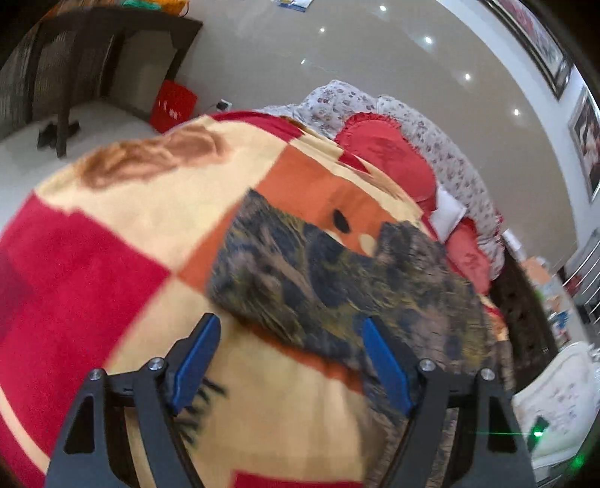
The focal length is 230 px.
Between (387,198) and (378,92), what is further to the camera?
(378,92)

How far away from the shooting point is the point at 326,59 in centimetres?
83.4

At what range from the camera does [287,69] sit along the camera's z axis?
919 mm

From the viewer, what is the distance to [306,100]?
2.566 ft

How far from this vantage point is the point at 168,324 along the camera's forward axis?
11.8cm

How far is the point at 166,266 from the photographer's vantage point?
0.14 metres

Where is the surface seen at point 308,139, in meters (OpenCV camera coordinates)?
(0.033, -0.224, 0.402)

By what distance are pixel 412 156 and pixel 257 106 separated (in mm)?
893

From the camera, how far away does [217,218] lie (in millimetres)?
193

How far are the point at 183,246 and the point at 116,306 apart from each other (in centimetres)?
6.7

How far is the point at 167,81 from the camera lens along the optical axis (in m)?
0.96

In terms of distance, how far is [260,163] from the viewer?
0.28m

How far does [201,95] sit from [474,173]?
156.0 cm

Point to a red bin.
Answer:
[173, 105]

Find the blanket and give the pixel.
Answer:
(112, 240)

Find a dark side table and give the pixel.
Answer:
(119, 20)

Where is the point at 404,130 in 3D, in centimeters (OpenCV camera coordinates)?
(44.8, -49.8, 73.6)

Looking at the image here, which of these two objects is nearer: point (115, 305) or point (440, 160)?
point (115, 305)

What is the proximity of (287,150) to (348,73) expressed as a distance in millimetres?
975

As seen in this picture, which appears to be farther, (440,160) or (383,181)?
(440,160)
